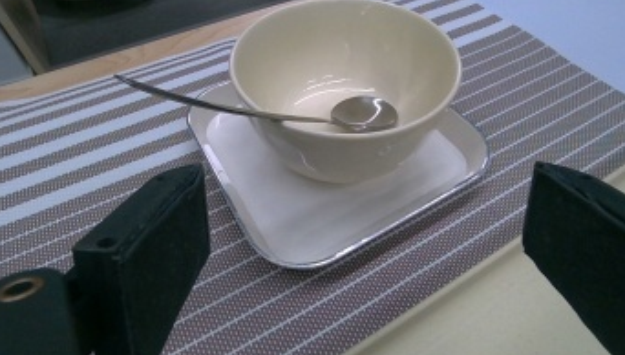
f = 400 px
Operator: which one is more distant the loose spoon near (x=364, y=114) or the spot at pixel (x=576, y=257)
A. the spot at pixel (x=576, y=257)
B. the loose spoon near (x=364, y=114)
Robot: B
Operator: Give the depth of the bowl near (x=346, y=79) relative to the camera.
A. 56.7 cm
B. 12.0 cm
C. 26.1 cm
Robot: C
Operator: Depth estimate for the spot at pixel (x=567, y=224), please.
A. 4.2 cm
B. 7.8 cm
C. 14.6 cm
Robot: B
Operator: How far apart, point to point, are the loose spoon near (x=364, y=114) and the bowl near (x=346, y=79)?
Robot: 3.0 cm
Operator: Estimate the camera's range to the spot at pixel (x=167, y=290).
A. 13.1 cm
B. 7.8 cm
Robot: B
